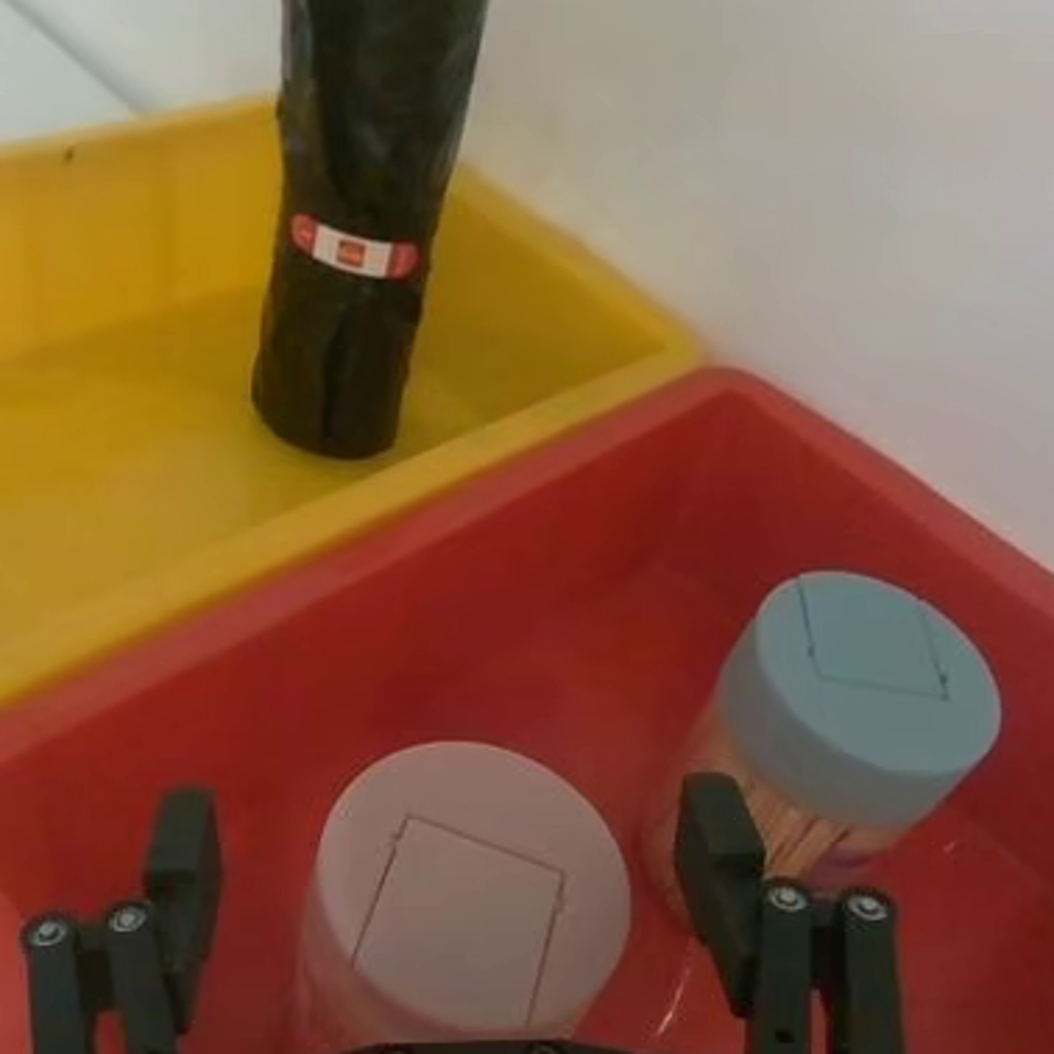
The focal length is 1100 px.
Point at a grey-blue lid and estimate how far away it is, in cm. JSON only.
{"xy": [854, 690], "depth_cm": 19.7}
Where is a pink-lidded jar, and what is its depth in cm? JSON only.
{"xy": [467, 893], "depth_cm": 16.0}
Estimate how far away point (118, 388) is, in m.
0.34
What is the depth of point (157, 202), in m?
0.34
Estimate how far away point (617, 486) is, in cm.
27.1
